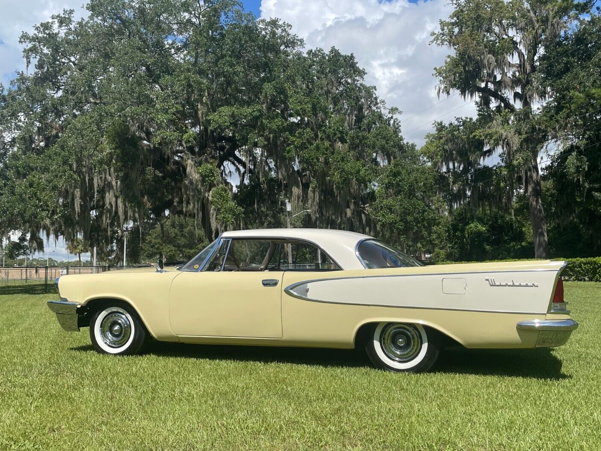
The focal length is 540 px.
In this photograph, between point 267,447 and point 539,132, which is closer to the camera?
point 267,447

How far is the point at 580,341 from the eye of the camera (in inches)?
277

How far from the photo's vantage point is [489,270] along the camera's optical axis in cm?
490

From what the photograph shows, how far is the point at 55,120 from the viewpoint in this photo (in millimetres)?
26336

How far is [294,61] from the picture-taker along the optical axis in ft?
90.3

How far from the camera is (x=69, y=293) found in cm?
659

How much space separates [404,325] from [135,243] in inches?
1020

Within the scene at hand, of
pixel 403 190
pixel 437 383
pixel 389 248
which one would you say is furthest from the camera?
pixel 403 190

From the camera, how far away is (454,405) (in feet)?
13.2

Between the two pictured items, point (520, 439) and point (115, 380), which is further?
point (115, 380)

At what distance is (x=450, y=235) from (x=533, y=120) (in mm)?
22502

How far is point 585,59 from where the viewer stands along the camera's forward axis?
82.6ft

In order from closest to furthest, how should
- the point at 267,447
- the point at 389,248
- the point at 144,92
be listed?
the point at 267,447
the point at 389,248
the point at 144,92

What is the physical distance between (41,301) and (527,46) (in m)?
25.4

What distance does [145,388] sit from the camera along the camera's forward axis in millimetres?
4677

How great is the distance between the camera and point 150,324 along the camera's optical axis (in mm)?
6122

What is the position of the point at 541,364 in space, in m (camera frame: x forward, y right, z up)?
(5.63, 2.53, -1.46)

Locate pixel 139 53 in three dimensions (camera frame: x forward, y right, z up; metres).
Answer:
(22.85, -6.71, 7.18)

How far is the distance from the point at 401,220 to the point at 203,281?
1024 inches

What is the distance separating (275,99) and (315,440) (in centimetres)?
2200

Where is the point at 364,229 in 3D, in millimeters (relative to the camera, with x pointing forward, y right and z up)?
(31055, 3693, -246)

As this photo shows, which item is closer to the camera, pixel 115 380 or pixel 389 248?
pixel 115 380

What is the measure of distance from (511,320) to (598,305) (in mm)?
8961
